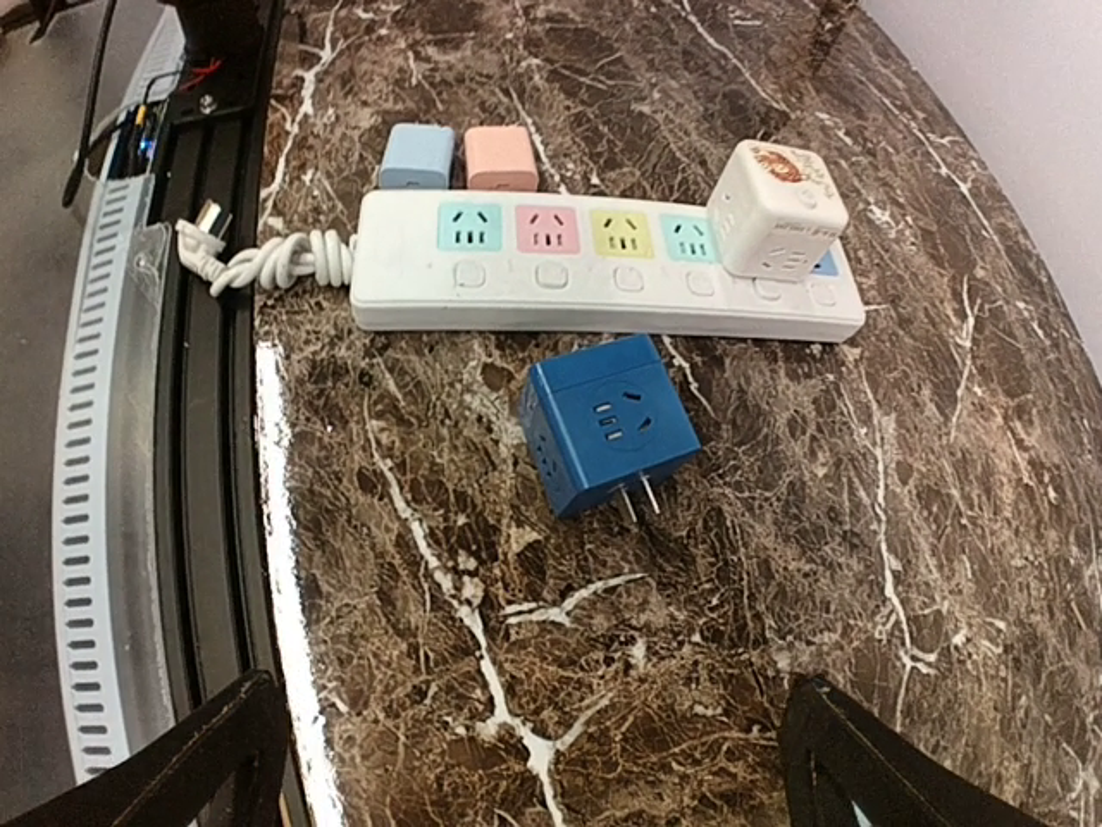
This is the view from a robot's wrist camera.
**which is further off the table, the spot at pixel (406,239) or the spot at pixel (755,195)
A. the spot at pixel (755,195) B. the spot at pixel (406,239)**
A.

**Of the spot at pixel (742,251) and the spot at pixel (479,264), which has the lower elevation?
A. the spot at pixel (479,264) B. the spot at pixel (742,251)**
A.

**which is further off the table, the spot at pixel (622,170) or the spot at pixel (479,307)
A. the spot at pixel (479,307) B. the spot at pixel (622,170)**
A.

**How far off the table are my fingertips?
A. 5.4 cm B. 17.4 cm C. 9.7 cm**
B.

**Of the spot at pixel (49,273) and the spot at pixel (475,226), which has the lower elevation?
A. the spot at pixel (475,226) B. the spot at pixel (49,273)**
B.

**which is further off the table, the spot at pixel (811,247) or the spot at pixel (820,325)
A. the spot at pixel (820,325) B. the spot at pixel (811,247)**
B.

